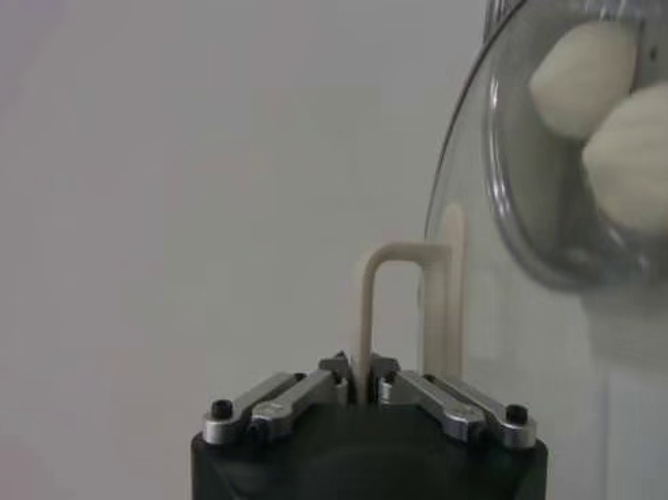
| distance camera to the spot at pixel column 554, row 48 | 286 millimetres. |
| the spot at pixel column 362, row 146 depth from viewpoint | 527 millimetres. |
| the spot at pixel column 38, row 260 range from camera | 545 millimetres. |
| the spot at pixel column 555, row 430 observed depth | 516 millimetres. |
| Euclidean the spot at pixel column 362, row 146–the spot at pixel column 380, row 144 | 21 millimetres. |
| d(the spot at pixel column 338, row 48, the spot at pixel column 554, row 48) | 291 millimetres. |
